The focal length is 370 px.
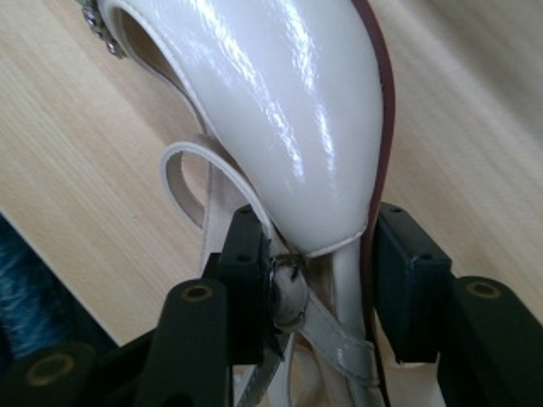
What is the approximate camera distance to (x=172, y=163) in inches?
5.20

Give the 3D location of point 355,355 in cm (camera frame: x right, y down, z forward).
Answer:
(1.8, 3.2, 7.7)

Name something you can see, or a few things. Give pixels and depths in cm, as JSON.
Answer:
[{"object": "white shoe", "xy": [292, 109], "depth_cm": 6.7}]

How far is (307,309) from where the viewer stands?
0.077 meters

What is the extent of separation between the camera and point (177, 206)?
0.470 feet

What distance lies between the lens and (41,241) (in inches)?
6.80

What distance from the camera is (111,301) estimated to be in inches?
6.75

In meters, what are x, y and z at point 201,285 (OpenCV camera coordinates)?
(-0.013, 0.015, 0.070)

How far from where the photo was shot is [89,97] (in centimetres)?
15.9

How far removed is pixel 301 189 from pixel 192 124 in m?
0.096

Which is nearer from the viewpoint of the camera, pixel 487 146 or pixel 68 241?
pixel 487 146

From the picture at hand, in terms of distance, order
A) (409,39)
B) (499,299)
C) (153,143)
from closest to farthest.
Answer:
(499,299)
(409,39)
(153,143)

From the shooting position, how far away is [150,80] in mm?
154

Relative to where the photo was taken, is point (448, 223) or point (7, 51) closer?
point (448, 223)

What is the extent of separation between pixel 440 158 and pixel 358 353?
0.091 meters

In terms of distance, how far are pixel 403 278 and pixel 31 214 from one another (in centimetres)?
16.9

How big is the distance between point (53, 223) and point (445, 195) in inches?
6.67

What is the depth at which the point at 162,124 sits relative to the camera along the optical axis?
156mm
